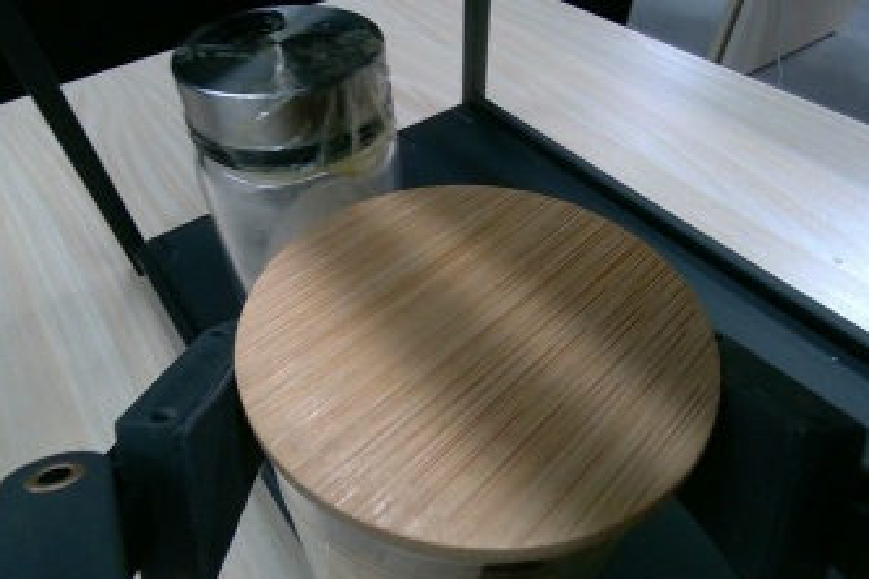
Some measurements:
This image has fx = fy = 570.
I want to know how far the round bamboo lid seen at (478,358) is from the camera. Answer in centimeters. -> Around 7.3 centimeters.
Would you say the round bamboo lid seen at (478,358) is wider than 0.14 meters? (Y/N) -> N
